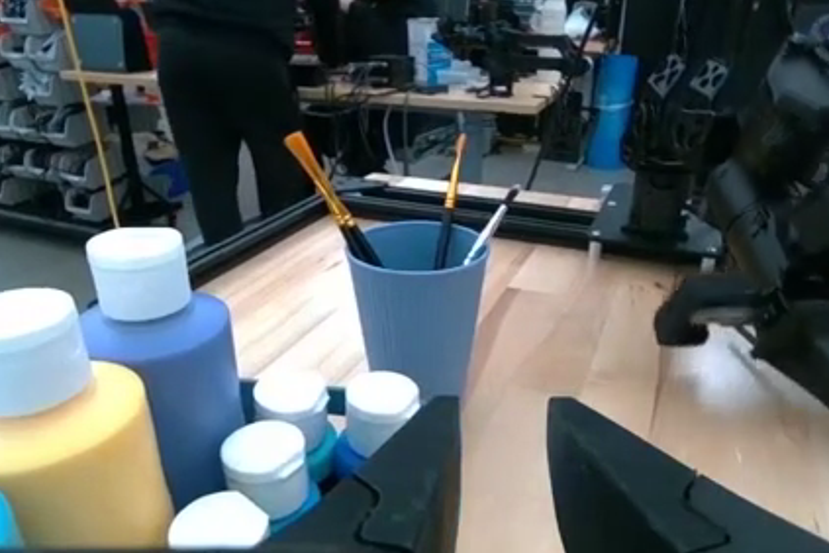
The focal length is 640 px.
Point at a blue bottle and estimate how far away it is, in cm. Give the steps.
Pixel: (157, 330)
Edge pixels: (104, 234), (221, 443)
Apparent size = sqrt((221 - 104)^2 + (443 - 234)^2) = 240 px
Real size: about 7.7 cm
Distance from the camera = focal length * real size / apparent size = 640 * 7.7 / 240 = 20.5 cm
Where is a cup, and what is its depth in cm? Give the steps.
Pixel: (418, 301)
Edge pixels: (358, 300), (477, 320)
Apparent size = sqrt((477 - 358)^2 + (320 - 300)^2) = 121 px
Real size: about 7.0 cm
Distance from the camera = focal length * real size / apparent size = 640 * 7.0 / 121 = 37.0 cm
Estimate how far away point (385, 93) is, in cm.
207.0
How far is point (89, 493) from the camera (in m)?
0.156
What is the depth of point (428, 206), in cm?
72.5
